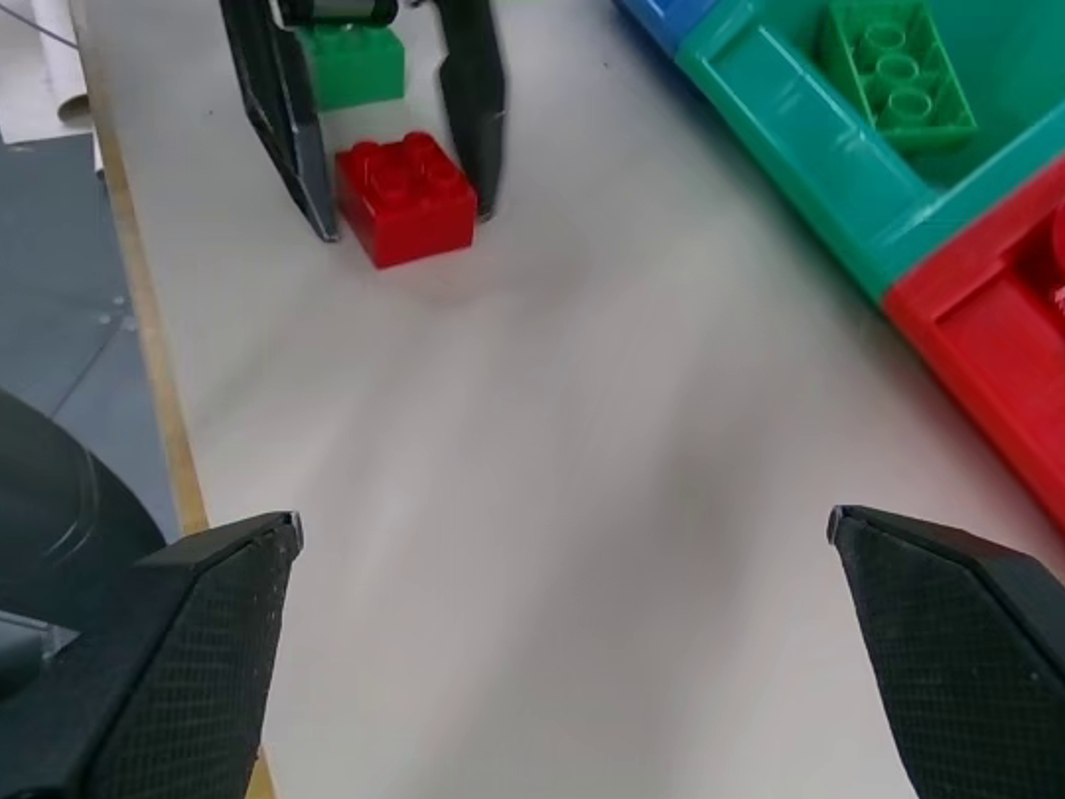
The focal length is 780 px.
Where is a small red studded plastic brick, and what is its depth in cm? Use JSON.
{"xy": [411, 206], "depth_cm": 22.0}
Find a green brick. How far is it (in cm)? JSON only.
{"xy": [354, 60], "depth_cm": 25.1}
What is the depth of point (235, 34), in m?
0.20
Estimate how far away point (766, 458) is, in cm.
21.4
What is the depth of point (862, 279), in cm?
22.9
